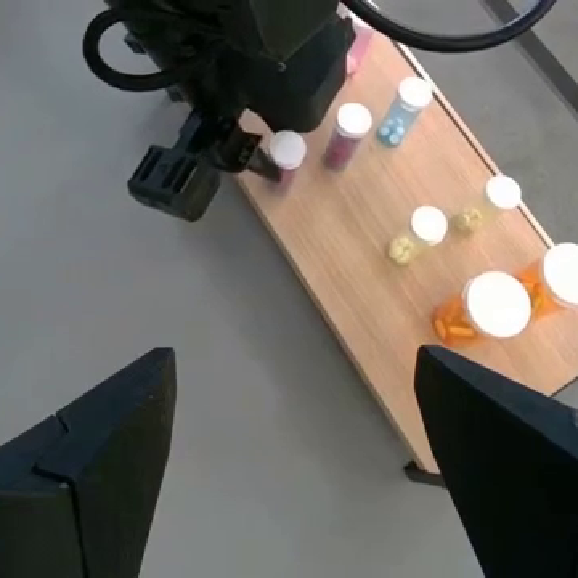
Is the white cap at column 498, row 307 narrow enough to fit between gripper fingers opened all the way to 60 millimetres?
yes

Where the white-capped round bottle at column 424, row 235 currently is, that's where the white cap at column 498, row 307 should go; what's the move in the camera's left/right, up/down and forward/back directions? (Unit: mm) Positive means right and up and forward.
[-44, +49, +15]

